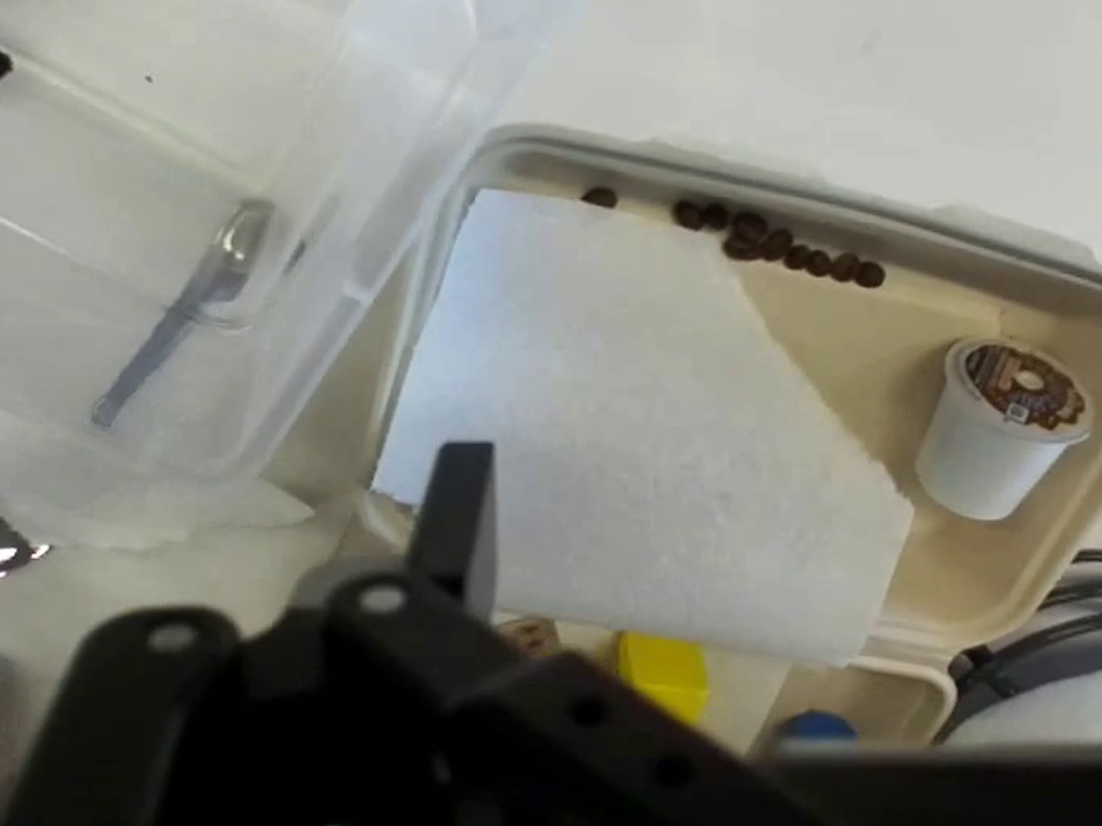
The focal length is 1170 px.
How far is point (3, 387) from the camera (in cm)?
37.6
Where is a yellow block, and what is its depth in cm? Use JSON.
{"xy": [659, 659], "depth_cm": 43.0}
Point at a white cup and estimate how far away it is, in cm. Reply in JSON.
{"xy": [1012, 416], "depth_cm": 36.3}
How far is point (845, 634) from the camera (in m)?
0.399
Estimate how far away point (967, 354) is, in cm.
38.2
